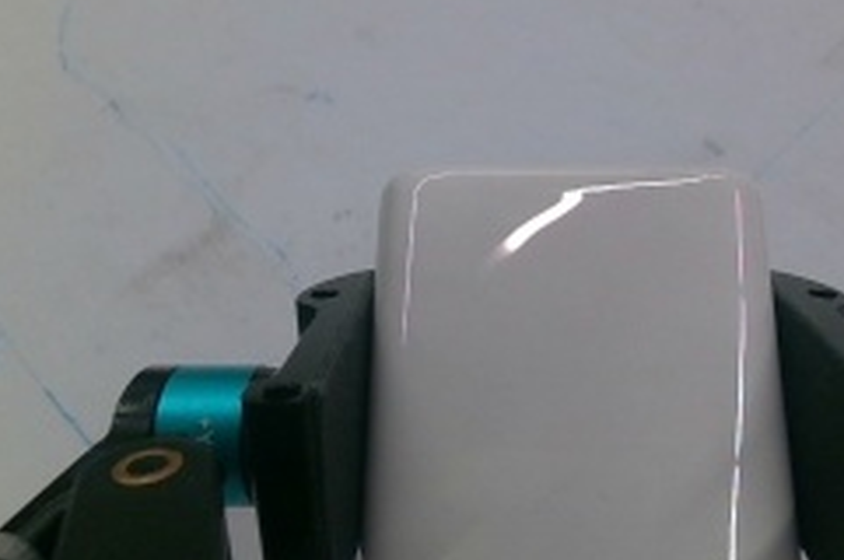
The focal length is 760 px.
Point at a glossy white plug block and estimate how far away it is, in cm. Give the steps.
Pixel: (583, 477)
Endpoints: (376, 383), (779, 383)
Span in pixels = 779 - 376 = 403 px
Real span ≈ 4.8 cm
Distance = focal length × real span / span in pixels = 760 × 4.8 / 403 = 9.1 cm
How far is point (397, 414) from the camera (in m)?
0.09
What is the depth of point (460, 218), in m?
0.10
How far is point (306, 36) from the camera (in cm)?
19.4
